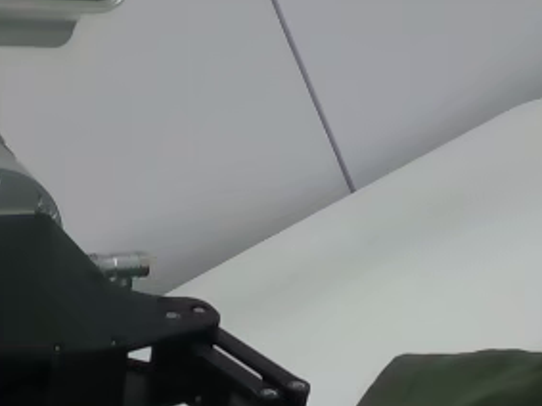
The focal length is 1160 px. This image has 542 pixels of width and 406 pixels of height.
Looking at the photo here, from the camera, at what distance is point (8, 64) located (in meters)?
0.803

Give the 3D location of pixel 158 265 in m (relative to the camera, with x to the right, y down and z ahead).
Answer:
(-0.085, 0.047, 0.872)

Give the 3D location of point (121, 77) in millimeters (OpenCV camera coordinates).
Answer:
(-107, -90, 826)

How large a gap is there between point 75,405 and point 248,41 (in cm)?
54.8

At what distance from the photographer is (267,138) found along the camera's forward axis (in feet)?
2.849

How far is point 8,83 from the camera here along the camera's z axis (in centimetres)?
80.6

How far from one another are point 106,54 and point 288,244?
188mm

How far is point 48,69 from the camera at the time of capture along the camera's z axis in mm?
811

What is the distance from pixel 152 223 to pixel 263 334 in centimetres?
17.9

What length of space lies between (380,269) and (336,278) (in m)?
0.030

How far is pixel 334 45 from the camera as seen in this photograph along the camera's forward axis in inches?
34.01

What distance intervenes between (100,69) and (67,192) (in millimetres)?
92

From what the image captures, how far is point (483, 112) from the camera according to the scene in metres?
0.910

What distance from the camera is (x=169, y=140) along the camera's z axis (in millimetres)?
848

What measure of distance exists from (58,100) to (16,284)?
0.483 metres

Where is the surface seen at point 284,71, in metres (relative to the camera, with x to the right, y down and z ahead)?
(0.009, -0.096, 0.859)

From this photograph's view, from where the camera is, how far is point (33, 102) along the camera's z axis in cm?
81.4

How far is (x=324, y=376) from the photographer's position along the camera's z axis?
63.8 centimetres

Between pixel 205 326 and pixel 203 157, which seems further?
pixel 203 157
